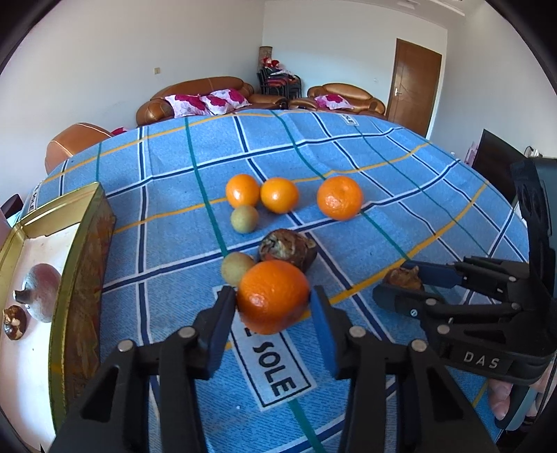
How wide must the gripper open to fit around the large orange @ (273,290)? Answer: Approximately 0.039 m
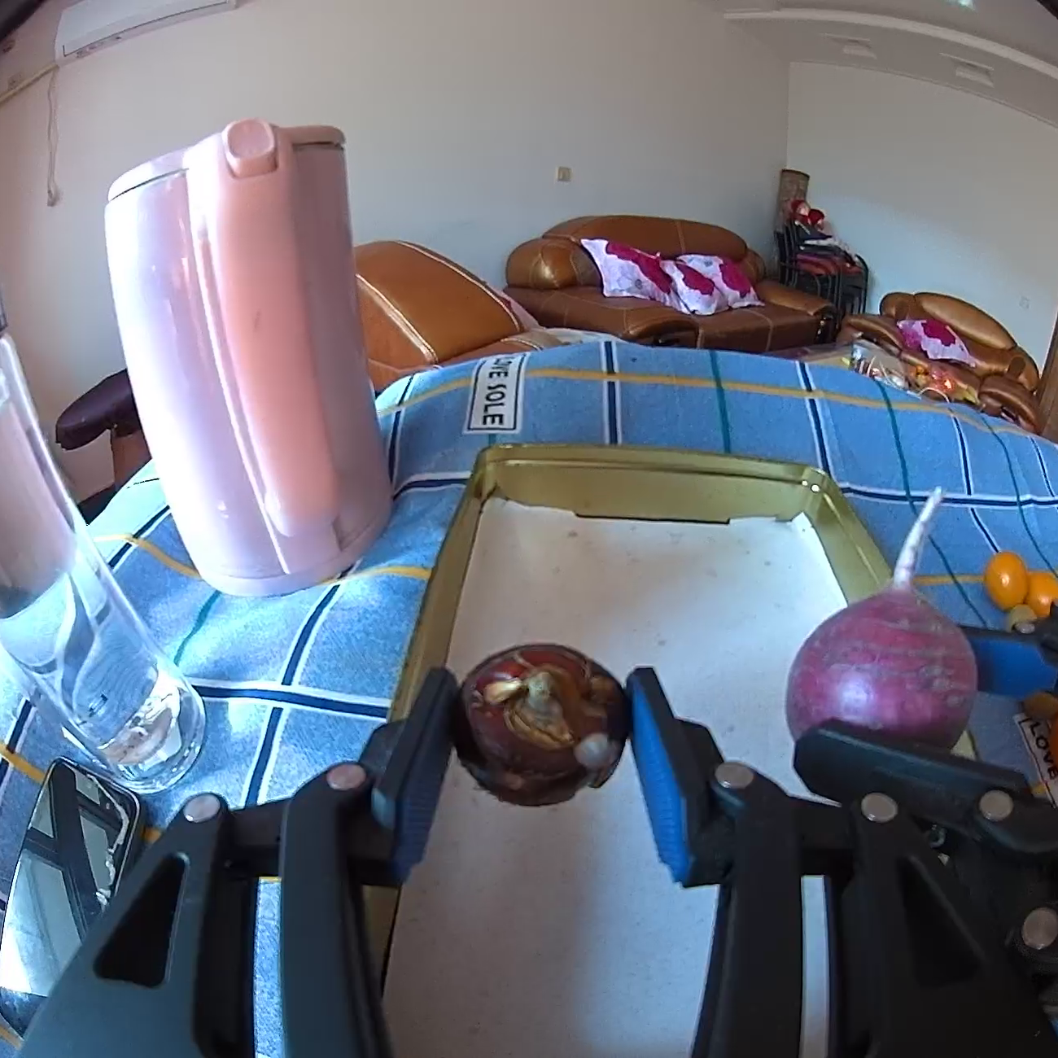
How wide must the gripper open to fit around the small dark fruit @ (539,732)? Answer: Approximately 0.037 m
